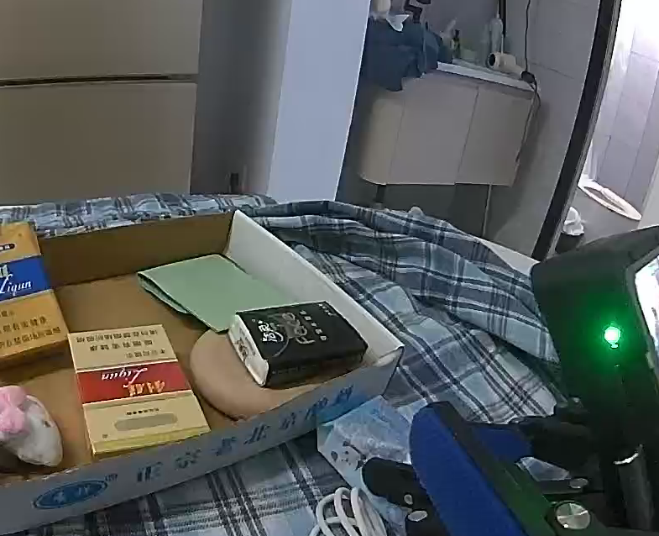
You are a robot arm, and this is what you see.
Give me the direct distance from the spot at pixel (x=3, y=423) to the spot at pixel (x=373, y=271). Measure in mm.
319
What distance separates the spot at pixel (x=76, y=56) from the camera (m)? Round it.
0.95
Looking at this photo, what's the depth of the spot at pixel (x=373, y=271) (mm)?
441
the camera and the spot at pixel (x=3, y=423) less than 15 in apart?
Yes
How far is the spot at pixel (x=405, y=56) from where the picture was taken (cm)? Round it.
139
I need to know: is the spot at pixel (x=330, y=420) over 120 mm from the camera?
Yes
